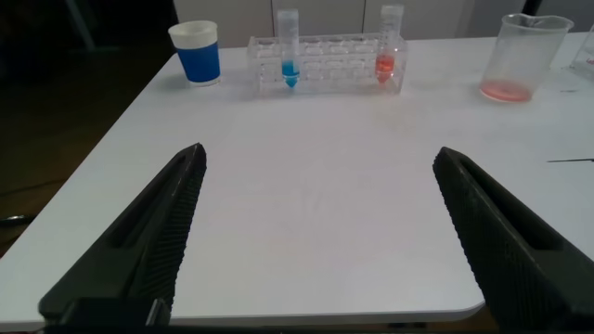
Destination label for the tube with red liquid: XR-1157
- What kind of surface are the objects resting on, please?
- A white tabletop
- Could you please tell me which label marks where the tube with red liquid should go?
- XR-1157
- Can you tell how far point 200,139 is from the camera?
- 399 mm.
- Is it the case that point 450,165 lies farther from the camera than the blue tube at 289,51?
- No.
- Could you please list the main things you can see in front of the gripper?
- A cup, a rack with two tubes, and a beaker
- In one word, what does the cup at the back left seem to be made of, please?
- Paper
